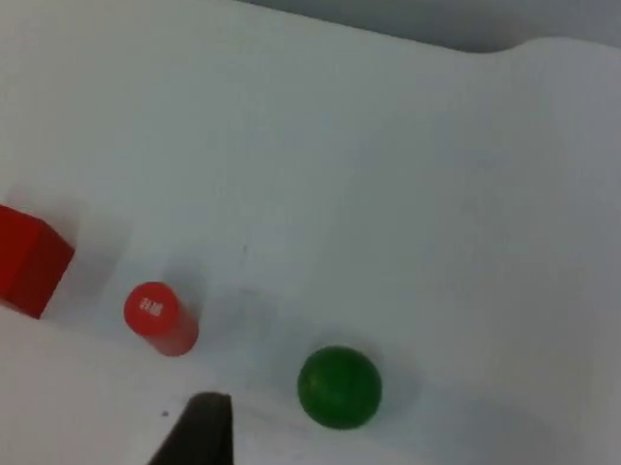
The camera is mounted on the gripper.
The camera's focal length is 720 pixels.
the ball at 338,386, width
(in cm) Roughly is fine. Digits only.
4

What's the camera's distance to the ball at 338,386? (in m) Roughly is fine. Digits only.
0.36

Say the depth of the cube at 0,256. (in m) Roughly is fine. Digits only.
0.39

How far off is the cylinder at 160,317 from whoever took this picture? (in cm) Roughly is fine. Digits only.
36

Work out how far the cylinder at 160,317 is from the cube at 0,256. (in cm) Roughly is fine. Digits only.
10

